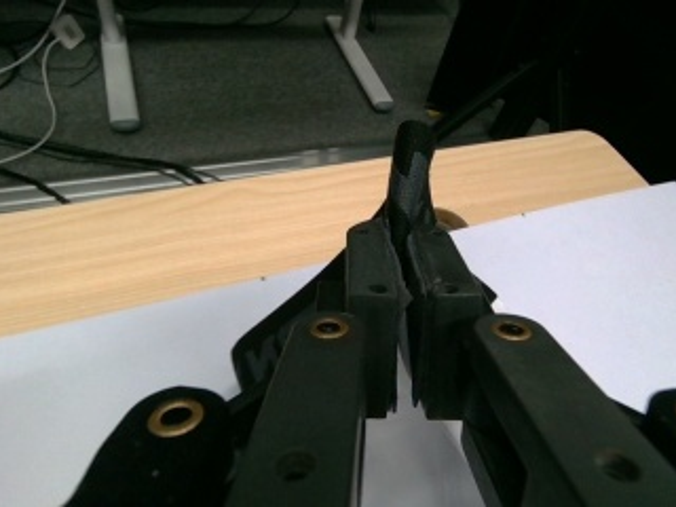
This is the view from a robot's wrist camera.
Prompt: Distance between the spot at (527, 110) and the spot at (531, 182) please
(in millimeters)
Response: 1026 millimetres

Prompt: what is distance of the spot at (470, 334) to the camera
(in millimeters)
Response: 78 millimetres

Prompt: What is the distance between the camera and the spot at (531, 182), in millimeters?
Response: 405 millimetres

Prompt: Q: distance between the spot at (470, 334) and the spot at (106, 142), in millimeters?
Response: 1289 millimetres

Prompt: Tell me if the spot at (60, 106) is beyond 2000 millimetres from the camera. Return a boolean.
Response: false

Prompt: The spot at (51, 391) vs the spot at (106, 142): is the first one nearer the camera? Return a boolean.
Response: true

Prompt: What depth would a depth sensor at the camera report for the spot at (134, 62), in millimeters?
Response: 1369 millimetres

Prompt: For this image, determine the depth of the spot at (527, 110). (in millimeters)
Response: 1295 millimetres

